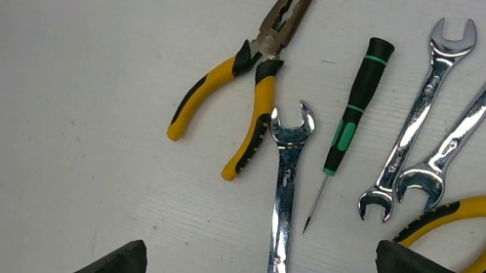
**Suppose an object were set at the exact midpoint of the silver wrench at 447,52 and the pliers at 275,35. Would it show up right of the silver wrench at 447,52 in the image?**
No.

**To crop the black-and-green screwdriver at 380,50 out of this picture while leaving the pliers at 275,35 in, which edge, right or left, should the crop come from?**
Right.

